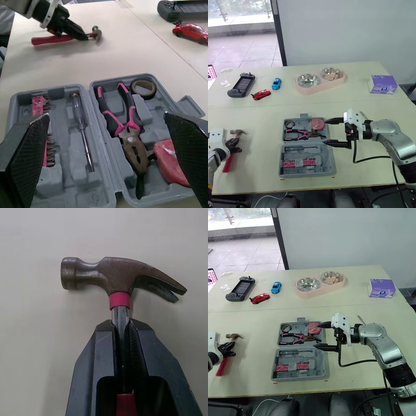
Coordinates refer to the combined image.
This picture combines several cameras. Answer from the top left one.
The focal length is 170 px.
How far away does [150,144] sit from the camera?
0.225 metres

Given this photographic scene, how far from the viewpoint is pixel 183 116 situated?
86mm

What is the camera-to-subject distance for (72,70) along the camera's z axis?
0.353 m

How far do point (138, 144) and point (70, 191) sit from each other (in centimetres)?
9.9

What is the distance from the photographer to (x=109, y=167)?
0.194 m

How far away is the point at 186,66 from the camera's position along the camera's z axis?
37.2cm

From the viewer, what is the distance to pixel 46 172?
0.186 metres

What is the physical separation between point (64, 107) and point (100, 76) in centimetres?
10.5

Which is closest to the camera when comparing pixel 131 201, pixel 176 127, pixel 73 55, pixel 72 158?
pixel 176 127

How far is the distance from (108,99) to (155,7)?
20.80 inches

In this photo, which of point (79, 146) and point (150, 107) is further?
point (150, 107)

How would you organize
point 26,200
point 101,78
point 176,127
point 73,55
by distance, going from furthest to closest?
point 73,55 → point 101,78 → point 176,127 → point 26,200

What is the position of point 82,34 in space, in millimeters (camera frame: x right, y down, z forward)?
(-54, -176, 426)

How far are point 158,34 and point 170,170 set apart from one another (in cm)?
40.2

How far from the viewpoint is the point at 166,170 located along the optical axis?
0.193 meters

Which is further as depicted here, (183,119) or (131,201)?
(131,201)

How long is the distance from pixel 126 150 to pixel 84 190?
6.8 cm

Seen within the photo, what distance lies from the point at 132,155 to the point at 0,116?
214 millimetres

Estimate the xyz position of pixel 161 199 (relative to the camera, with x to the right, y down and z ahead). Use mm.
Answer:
(58, 96, 174)

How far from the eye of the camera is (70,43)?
16.92 inches

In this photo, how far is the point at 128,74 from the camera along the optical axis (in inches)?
13.54

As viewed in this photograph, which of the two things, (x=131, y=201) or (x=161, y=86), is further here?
(x=161, y=86)

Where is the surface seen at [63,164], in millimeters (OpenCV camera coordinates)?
(-49, 72, 200)
